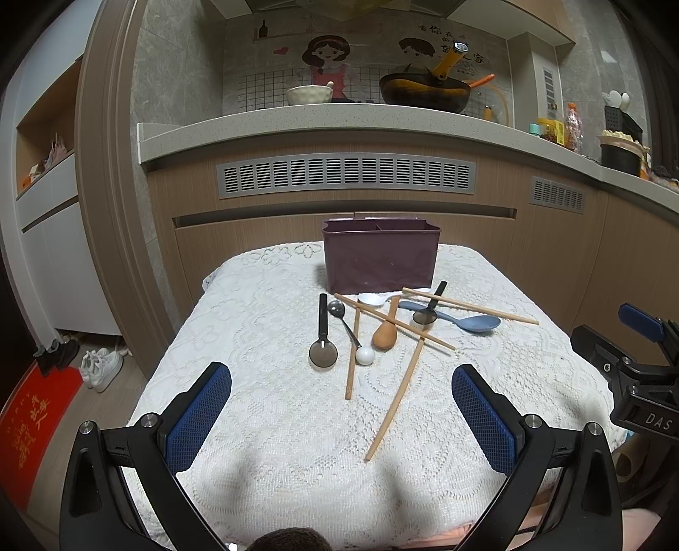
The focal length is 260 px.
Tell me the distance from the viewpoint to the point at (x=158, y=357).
565 mm

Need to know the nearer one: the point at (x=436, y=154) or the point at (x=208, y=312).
the point at (x=208, y=312)

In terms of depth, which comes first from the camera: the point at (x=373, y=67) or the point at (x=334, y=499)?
the point at (x=334, y=499)

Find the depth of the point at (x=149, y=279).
500 mm

